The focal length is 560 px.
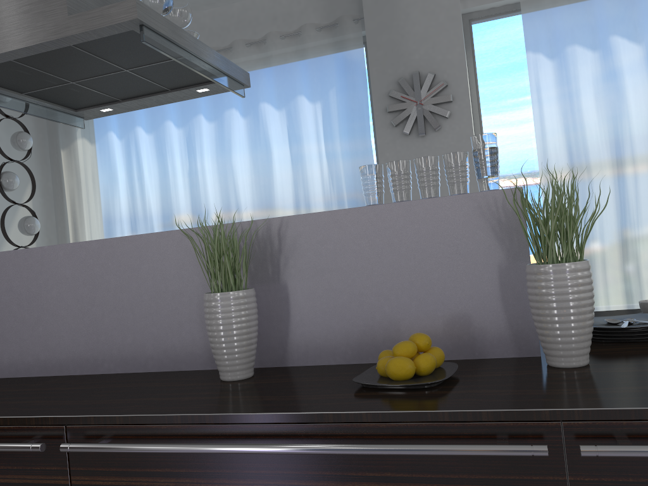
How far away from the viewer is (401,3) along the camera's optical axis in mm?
4433

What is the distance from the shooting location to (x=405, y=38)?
4.43m

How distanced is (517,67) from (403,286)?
351cm

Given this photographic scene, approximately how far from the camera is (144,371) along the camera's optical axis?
182 cm

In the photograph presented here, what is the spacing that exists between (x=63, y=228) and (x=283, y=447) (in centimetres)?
509

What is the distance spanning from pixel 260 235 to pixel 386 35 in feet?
10.8

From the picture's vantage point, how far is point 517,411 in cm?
103

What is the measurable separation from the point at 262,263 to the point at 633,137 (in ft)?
11.4

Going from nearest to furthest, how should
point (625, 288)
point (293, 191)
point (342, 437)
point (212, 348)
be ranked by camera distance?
point (342, 437) < point (212, 348) < point (625, 288) < point (293, 191)

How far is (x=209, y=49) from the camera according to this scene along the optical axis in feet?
7.78

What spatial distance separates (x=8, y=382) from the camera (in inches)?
74.1

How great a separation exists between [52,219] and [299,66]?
291 cm

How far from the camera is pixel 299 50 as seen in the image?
4.78m

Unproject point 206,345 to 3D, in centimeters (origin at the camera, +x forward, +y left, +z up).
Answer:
(175, 37, -32)

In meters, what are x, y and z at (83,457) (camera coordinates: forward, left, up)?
(1.32, 0.57, -0.50)

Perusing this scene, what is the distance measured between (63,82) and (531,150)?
340cm

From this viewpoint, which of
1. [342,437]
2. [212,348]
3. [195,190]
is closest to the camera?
[342,437]

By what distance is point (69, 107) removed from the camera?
2.83 m

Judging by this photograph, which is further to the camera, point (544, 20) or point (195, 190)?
point (195, 190)

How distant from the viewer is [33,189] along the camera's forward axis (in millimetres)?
4554

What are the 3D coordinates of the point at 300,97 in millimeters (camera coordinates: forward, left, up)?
(4802, 198, 1248)

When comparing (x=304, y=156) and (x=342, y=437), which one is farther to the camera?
(x=304, y=156)

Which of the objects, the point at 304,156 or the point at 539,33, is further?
the point at 304,156
